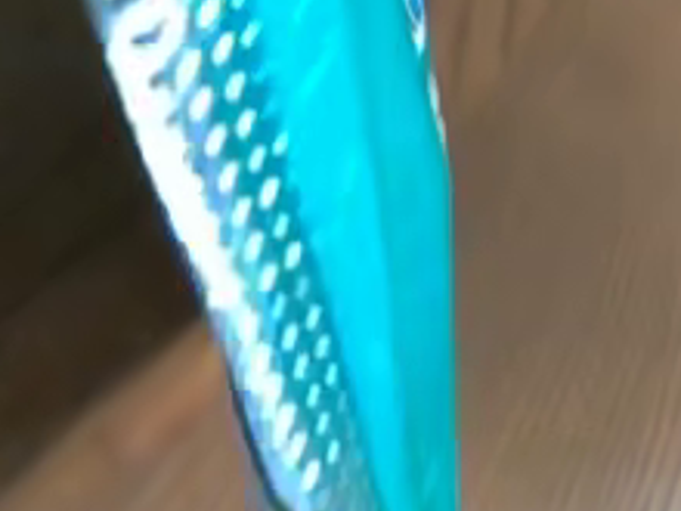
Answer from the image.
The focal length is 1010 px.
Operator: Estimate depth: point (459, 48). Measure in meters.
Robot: 0.456 m
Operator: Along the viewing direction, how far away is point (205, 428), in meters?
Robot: 0.282 m
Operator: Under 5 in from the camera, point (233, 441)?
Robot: no
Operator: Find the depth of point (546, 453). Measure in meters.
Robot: 0.355 m
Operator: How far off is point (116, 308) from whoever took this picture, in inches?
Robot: 11.3 in
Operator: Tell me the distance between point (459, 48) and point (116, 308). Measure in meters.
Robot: 0.232 m
